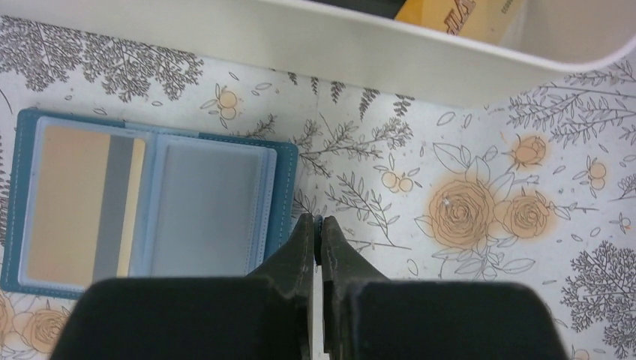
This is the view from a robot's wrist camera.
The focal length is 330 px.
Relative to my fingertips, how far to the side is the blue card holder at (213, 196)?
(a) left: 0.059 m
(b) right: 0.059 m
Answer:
a
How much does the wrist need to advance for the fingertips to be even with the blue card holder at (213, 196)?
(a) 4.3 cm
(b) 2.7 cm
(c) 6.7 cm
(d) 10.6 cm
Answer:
b
